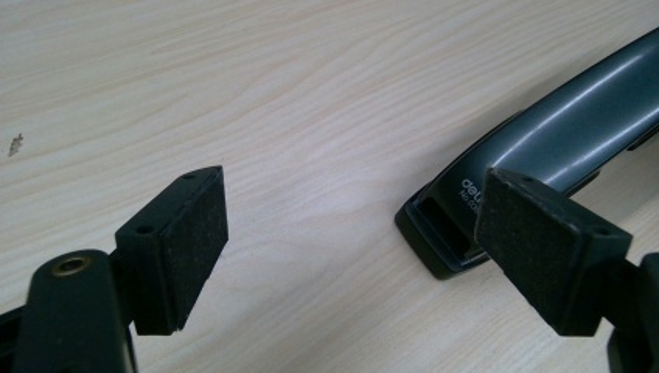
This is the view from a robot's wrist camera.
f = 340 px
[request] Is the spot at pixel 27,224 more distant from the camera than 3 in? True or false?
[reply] true
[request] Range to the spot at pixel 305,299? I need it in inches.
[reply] 6.8
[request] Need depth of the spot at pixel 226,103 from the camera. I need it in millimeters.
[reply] 225
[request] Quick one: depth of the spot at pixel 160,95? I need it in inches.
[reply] 8.8
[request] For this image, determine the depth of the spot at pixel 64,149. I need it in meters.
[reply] 0.198
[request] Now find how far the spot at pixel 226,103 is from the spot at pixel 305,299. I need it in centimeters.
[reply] 13.8
